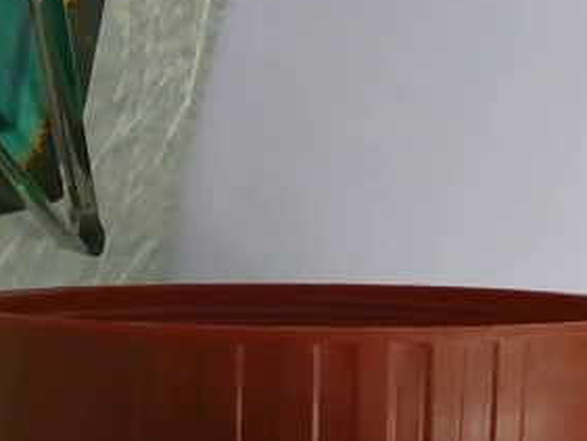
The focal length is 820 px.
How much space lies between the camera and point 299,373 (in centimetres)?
8.5

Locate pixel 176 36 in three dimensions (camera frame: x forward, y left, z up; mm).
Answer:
(675, 90, 142)

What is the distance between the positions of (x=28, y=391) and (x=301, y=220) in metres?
0.706

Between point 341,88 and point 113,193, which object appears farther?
point 341,88

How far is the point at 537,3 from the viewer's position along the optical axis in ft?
2.350

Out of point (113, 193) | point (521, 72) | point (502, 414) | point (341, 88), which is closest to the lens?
point (502, 414)

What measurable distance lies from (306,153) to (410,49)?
0.136 meters

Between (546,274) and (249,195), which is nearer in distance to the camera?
(546,274)

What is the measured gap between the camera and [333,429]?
0.279ft

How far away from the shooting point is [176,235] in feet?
2.671

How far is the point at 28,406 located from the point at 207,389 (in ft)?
0.091

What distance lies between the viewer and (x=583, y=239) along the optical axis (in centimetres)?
72.8

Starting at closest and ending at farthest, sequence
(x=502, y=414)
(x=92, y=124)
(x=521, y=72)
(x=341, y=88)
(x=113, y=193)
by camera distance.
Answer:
(x=502, y=414) → (x=92, y=124) → (x=113, y=193) → (x=521, y=72) → (x=341, y=88)

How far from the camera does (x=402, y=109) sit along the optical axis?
2.502ft

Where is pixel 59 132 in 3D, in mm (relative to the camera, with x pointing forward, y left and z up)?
(516, 140, 51)

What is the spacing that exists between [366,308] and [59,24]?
352mm

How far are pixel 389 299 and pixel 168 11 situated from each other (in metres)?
0.511

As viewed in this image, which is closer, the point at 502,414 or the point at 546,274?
the point at 502,414

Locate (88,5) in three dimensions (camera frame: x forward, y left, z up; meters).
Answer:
(0.499, 0.116, 0.122)

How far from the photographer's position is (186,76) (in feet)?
2.362

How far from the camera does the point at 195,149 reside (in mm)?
784

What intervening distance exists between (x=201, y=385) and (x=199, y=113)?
694 millimetres

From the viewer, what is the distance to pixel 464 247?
762mm
